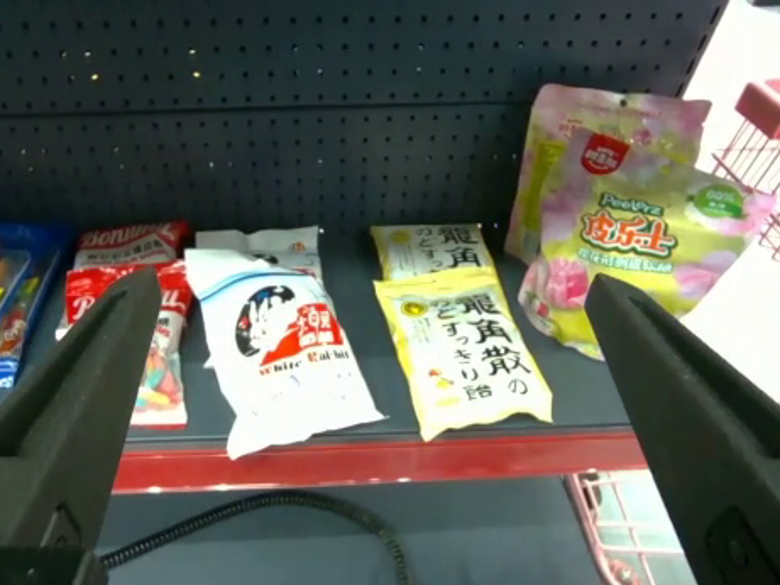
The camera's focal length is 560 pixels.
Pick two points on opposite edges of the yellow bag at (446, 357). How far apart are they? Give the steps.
True span: about 11.6 cm
Opposite edges: (404, 371), (519, 334)
Span in pixels = sqrt((519 - 404)^2 + (371 - 334)^2) = 121 px
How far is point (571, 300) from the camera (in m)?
0.512
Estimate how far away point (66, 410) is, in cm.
8.9
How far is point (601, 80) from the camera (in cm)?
54.1
